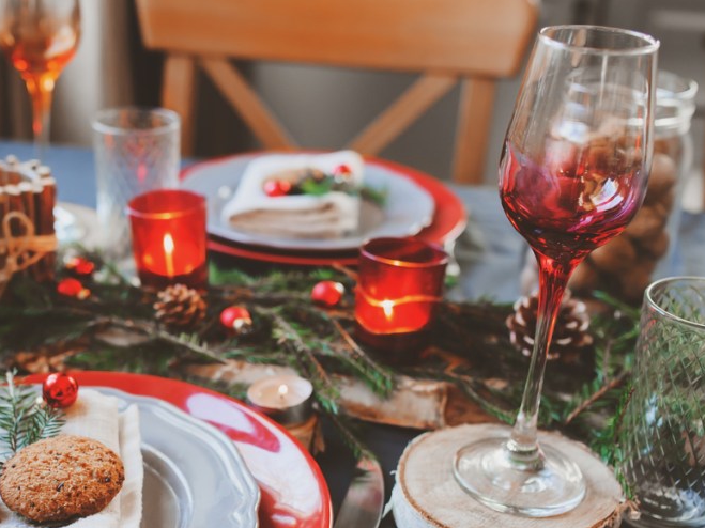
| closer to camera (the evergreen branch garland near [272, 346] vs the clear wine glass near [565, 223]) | clear wine glass |
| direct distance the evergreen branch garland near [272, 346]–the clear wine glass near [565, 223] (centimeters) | 30.5 |
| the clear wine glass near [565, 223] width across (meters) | 0.064 |
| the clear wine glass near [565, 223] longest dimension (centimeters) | 27.9 |
